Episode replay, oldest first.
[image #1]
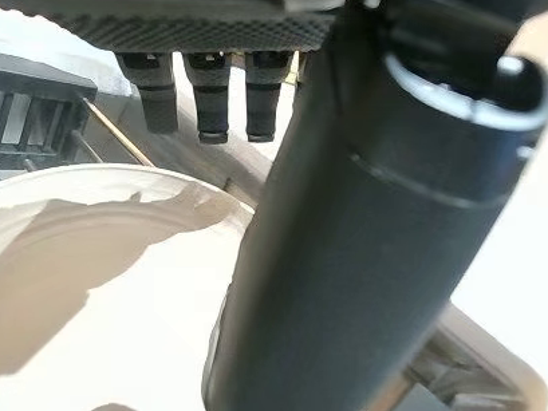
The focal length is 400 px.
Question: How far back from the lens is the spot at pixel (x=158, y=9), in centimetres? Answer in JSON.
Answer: {"value_cm": 6.0}

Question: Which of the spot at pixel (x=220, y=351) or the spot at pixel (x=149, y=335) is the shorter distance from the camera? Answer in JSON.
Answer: {"value": "spot at pixel (x=220, y=351)"}

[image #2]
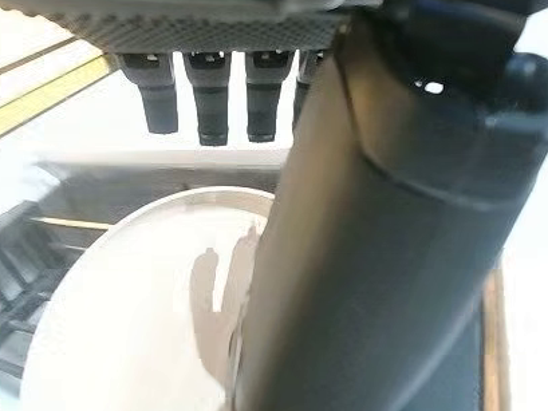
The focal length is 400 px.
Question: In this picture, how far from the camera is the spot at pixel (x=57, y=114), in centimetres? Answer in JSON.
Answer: {"value_cm": 52.4}

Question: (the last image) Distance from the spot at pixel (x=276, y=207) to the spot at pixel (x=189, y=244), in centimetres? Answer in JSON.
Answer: {"value_cm": 17.9}

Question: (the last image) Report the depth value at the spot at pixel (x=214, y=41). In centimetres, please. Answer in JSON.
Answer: {"value_cm": 7.6}

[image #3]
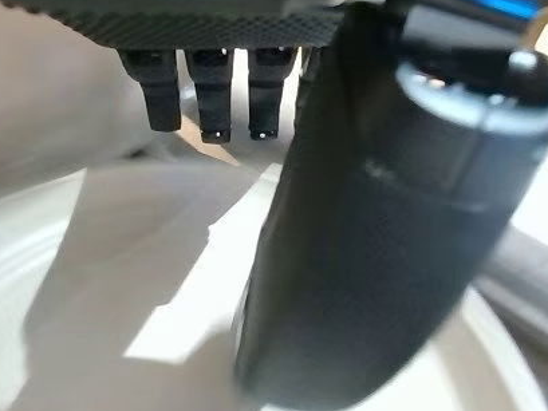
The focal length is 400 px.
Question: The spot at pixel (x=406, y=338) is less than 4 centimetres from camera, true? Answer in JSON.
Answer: {"value": false}

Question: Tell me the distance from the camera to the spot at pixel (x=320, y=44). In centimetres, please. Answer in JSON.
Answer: {"value_cm": 8.1}

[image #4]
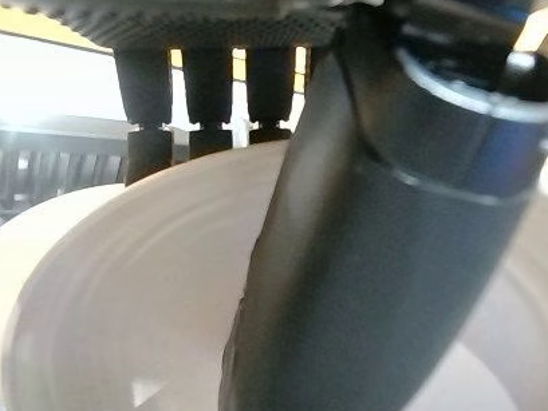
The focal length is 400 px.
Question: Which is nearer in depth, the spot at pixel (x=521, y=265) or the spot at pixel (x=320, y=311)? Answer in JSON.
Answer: {"value": "spot at pixel (x=320, y=311)"}

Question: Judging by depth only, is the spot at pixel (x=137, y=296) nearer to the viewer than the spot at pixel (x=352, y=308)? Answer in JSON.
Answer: {"value": false}

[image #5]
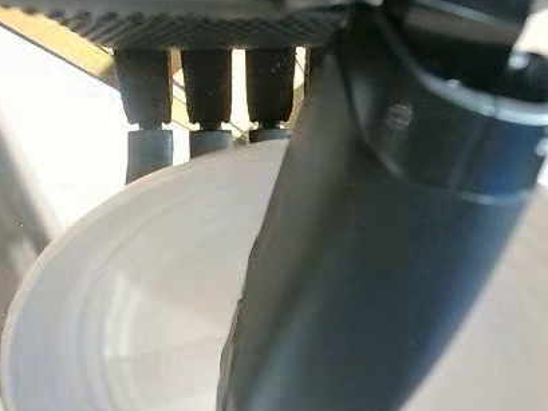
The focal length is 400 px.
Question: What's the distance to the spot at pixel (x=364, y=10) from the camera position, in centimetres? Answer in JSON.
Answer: {"value_cm": 5.2}

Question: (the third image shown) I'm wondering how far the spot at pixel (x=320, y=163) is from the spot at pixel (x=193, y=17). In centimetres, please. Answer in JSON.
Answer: {"value_cm": 3.5}

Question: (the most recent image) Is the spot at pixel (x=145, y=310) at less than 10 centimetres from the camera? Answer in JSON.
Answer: {"value": false}

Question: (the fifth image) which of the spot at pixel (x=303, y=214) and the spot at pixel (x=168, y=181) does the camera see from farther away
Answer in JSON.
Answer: {"value": "spot at pixel (x=168, y=181)"}

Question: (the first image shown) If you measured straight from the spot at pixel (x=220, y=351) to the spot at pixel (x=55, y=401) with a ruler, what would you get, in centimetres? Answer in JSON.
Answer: {"value_cm": 12.3}

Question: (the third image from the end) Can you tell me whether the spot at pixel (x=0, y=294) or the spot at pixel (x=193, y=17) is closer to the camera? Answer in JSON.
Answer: {"value": "spot at pixel (x=193, y=17)"}

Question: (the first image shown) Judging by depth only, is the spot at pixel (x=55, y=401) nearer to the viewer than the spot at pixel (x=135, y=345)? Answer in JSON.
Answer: {"value": true}

